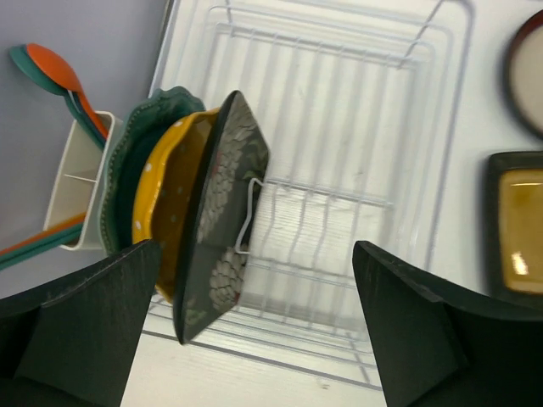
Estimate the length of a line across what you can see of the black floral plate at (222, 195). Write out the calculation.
True size ≈ 19.4 cm
Opposite edges: (197, 335), (245, 100)
Size in the image = √((245 - 197)² + (335 - 100)²) = 240 px
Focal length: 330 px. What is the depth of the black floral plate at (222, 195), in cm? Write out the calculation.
Distance from the camera = focal length · true size / size in the image = 330 · 19.4 / 240 = 26.7 cm
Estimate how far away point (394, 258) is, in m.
0.117
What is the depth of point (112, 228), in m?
0.252
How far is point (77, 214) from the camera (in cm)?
32.0
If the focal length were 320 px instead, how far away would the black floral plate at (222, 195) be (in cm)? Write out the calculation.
Distance from the camera = focal length · true size / size in the image = 320 · 19.4 / 240 = 25.9 cm
